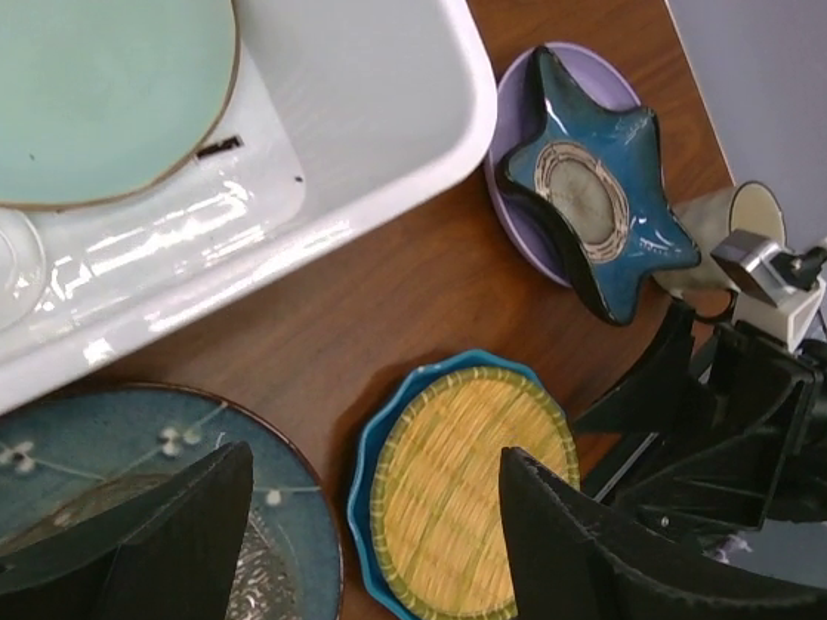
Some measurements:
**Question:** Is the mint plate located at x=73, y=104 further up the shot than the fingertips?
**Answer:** Yes.

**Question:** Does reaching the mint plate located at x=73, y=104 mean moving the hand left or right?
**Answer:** Left, I think.

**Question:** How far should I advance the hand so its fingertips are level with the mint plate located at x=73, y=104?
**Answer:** Looks like 205 millimetres.

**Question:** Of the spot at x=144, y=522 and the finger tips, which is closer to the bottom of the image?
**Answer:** The spot at x=144, y=522 is closer to the bottom edge than the finger tips.

